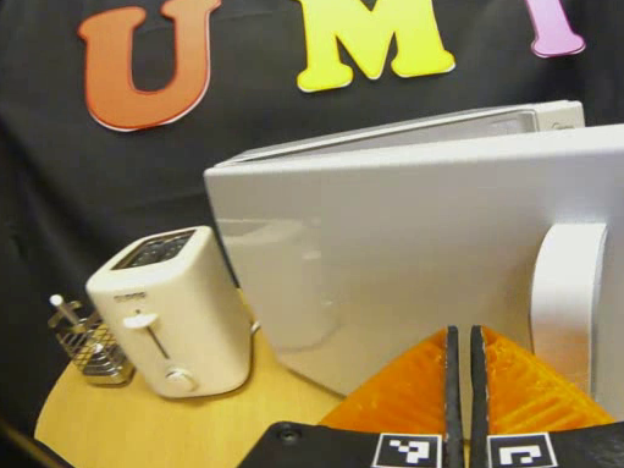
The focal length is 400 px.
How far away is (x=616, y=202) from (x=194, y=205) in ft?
2.318

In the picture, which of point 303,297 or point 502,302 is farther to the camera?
point 303,297

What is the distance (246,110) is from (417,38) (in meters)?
0.385

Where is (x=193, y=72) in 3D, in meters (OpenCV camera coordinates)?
(-0.254, -0.320, 0.677)

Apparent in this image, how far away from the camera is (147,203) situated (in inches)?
28.09

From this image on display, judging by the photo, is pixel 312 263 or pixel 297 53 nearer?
pixel 312 263

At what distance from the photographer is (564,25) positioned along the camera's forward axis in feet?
2.122

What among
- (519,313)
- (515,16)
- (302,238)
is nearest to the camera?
(519,313)

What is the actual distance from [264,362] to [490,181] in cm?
37.8

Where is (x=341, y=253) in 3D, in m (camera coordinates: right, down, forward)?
(0.015, 0.012, 0.211)

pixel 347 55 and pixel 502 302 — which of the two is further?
pixel 347 55

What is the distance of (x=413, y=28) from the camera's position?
0.681 metres

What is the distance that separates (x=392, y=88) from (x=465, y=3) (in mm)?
290

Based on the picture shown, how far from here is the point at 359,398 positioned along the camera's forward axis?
0.107 m

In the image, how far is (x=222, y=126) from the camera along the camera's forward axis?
0.704 metres

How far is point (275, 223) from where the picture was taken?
0.249 meters

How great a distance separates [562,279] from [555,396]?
0.044 metres

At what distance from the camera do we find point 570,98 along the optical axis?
27.52 inches

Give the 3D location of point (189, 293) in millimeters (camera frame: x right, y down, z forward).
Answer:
(-117, 65, 350)

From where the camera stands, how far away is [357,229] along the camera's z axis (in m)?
0.192

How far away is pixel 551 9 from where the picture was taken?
2.091 feet

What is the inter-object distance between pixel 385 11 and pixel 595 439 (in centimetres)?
83.9

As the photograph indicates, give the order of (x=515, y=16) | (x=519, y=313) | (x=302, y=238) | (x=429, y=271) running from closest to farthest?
1. (x=519, y=313)
2. (x=429, y=271)
3. (x=302, y=238)
4. (x=515, y=16)
